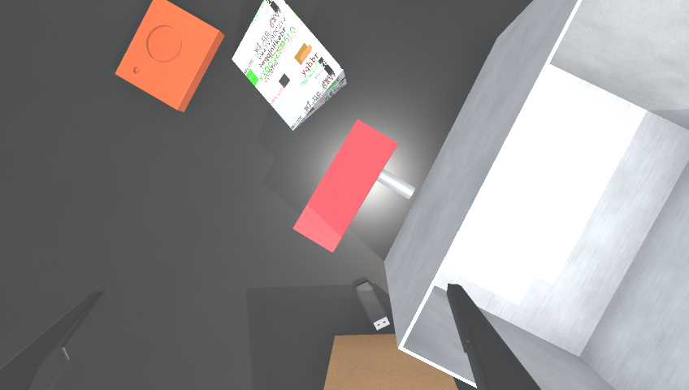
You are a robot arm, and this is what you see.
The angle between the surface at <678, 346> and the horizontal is 90°.
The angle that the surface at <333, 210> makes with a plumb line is 90°.
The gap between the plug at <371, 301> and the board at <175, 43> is 23.9 cm.
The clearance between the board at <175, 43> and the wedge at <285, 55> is 1.7 cm.
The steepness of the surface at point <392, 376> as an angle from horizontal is 90°.
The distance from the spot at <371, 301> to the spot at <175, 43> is 30.9 cm.
